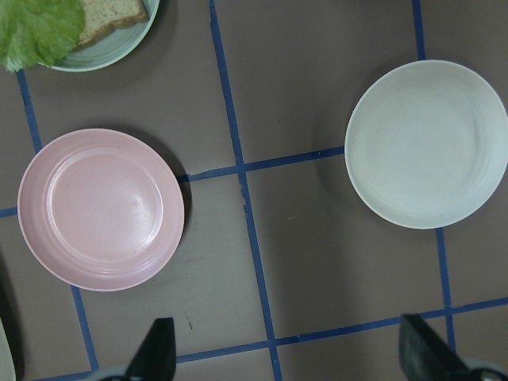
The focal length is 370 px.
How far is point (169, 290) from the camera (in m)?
0.489
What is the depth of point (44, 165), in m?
0.450
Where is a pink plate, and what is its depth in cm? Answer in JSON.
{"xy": [100, 209], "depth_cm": 47.2}
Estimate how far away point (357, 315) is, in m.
0.497
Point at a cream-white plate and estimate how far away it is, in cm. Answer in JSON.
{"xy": [426, 144], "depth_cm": 46.3}
